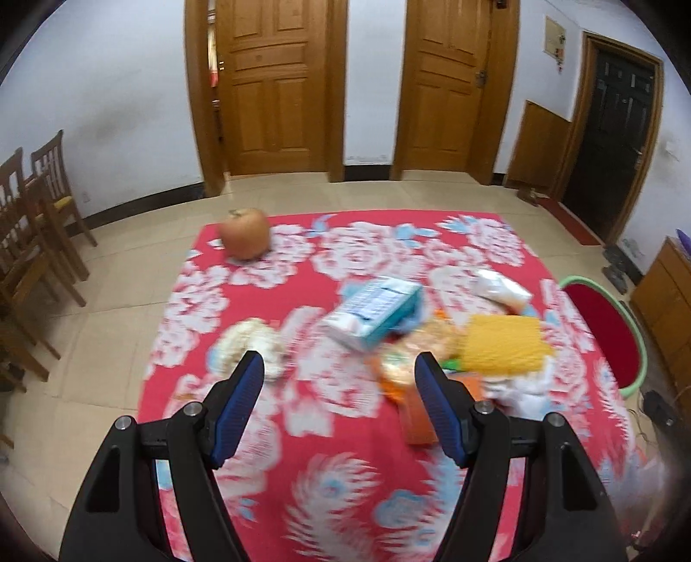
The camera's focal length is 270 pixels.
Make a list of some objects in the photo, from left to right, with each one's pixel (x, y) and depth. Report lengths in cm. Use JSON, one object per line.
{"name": "brown round fruit", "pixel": [245, 234], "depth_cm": 29.7}
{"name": "blue and white box", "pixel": [361, 322], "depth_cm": 22.9}
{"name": "orange box", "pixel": [417, 428], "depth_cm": 16.4}
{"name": "yellow cloth", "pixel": [493, 345], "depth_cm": 19.1}
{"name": "white crumpled cloth", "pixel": [526, 396], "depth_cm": 16.8}

